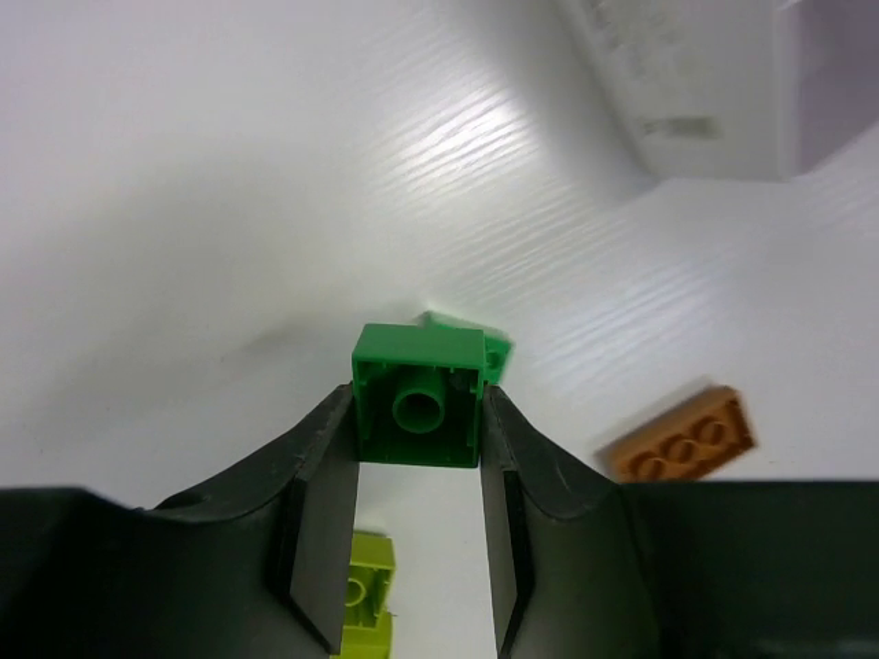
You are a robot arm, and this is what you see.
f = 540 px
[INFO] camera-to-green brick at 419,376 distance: 0.131 m.
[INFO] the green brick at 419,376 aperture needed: 0.031 m.
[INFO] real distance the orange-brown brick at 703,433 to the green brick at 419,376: 0.163 m.
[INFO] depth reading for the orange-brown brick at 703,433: 0.236 m.
